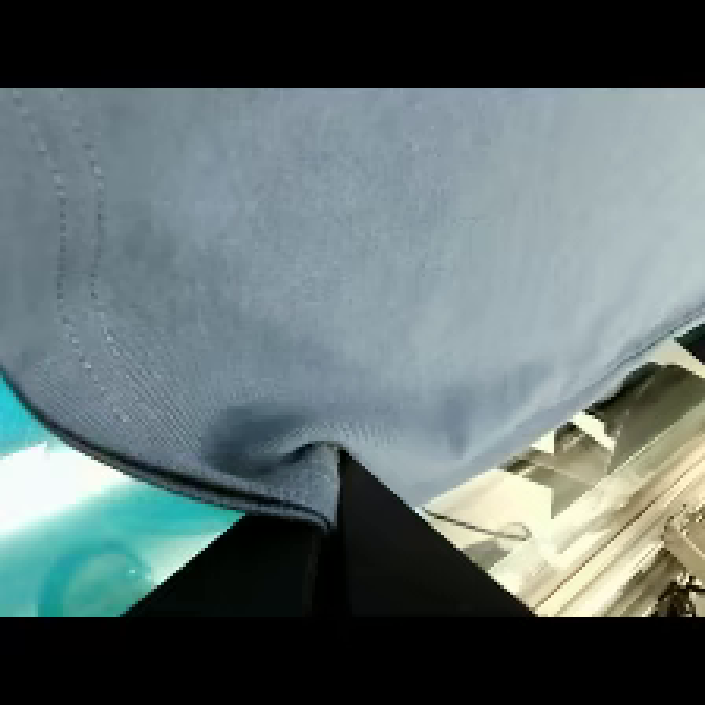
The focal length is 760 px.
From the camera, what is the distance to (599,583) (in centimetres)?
49.1

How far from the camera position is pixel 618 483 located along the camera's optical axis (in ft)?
1.422

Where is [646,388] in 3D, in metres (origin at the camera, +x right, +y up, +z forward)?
(0.187, -0.014, 0.445)

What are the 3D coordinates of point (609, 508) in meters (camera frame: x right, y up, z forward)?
(0.164, -0.084, 0.443)

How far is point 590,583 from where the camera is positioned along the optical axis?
48.5 centimetres

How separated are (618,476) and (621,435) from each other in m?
0.024

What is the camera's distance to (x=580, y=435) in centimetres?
39.8

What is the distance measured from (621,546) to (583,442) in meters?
0.127

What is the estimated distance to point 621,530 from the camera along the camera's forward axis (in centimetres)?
47.7

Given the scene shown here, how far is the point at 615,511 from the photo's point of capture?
1.493 feet

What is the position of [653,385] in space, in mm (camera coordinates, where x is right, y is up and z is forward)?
(192, -12, 449)

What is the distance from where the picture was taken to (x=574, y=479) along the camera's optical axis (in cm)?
39.5

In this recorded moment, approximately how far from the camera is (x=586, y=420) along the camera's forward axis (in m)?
0.403

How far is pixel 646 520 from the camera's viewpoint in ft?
1.640

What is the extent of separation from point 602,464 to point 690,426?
0.327 feet

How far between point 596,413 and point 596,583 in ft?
0.460
